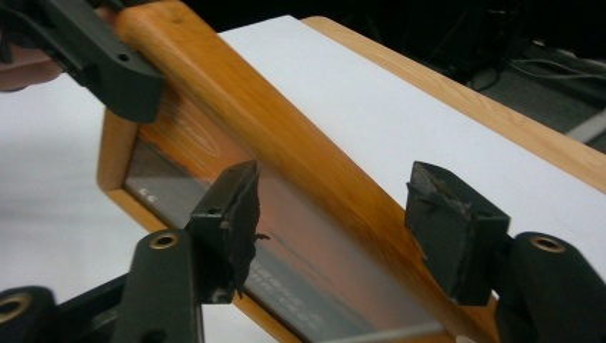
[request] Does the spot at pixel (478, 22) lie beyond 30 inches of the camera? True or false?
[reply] True.
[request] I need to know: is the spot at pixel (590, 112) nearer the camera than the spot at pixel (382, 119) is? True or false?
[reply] False.
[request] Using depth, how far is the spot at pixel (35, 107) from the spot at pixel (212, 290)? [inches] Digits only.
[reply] 18.7
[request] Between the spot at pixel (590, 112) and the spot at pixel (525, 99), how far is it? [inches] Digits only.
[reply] 10.3
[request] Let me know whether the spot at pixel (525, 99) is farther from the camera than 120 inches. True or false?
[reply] False.
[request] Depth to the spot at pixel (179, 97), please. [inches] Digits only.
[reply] 5.0
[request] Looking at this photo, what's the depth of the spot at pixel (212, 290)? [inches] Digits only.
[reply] 2.9
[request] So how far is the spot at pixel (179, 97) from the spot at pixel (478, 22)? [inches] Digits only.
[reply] 62.4
